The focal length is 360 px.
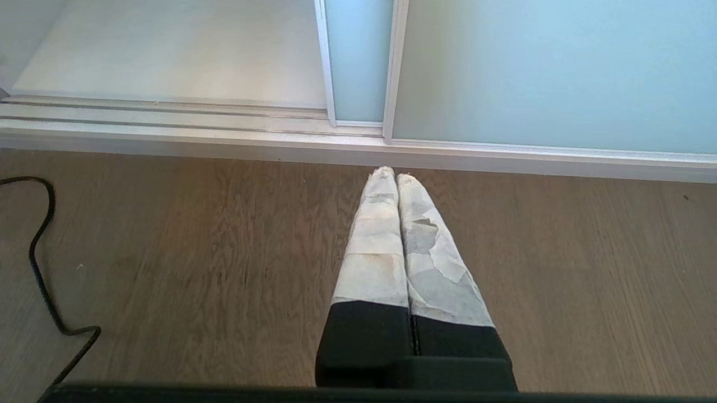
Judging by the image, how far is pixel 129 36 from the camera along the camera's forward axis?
0.883 metres

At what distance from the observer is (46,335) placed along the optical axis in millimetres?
655

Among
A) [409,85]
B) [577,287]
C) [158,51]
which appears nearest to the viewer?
[409,85]

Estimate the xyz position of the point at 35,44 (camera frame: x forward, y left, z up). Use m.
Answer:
(0.854, 0.773, 0.376)

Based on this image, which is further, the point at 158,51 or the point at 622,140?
the point at 158,51

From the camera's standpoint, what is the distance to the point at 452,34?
523 mm

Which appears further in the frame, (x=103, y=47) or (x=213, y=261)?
(x=103, y=47)

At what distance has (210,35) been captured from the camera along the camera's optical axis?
887 millimetres

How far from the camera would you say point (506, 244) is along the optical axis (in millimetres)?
743

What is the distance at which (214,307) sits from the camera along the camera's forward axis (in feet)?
2.238

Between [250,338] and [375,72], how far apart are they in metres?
0.530

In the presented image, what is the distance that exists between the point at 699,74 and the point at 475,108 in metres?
0.348

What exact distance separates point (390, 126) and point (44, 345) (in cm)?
75.3

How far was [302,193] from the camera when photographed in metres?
0.788

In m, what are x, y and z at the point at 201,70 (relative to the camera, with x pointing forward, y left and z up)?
(0.840, 0.372, 0.309)

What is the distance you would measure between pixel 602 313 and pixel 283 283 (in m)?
0.618

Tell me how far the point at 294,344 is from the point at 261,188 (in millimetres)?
334

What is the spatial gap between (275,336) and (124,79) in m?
0.677

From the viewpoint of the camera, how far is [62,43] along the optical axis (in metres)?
0.871

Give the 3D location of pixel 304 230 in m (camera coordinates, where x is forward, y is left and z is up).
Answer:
(0.751, 0.116, -0.057)

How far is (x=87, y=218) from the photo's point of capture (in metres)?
0.755

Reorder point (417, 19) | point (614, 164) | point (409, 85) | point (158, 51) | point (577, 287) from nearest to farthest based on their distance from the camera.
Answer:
point (417, 19)
point (409, 85)
point (577, 287)
point (614, 164)
point (158, 51)

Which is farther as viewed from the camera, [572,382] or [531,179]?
[531,179]
